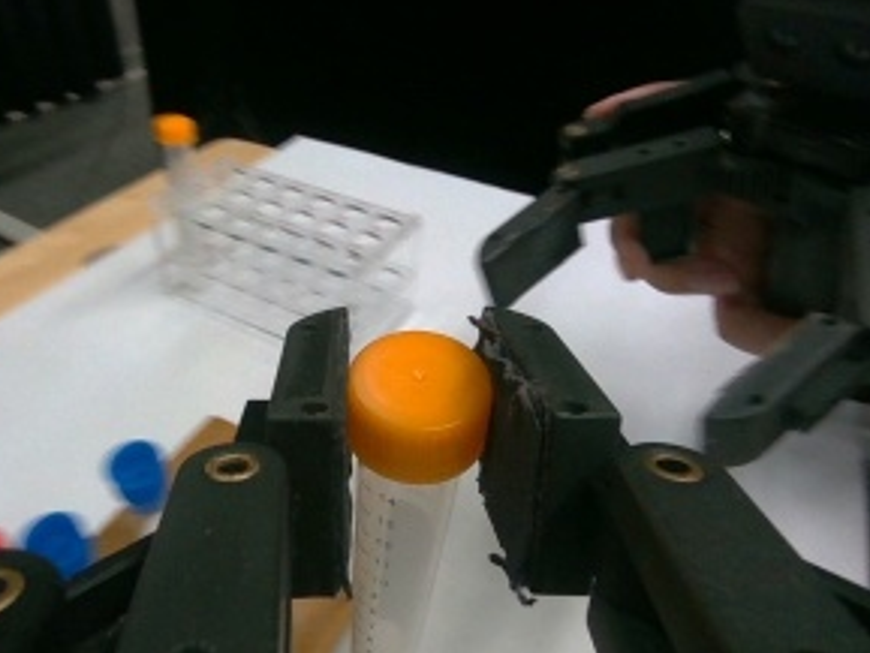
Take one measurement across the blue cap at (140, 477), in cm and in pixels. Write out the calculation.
True size: about 1.4 cm
Edges: (117, 489), (163, 466)
Apparent size = sqrt((163 - 117)^2 + (489 - 466)^2) = 51 px
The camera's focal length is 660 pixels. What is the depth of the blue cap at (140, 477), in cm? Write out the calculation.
Distance = focal length * true size / apparent size = 660 * 1.4 / 51 = 18.1 cm
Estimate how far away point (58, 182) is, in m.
1.941
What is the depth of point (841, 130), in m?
0.181
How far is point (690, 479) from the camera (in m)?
0.066
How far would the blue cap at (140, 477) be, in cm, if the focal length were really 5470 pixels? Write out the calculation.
Distance = focal length * true size / apparent size = 5470 * 1.4 / 51 = 150.2 cm
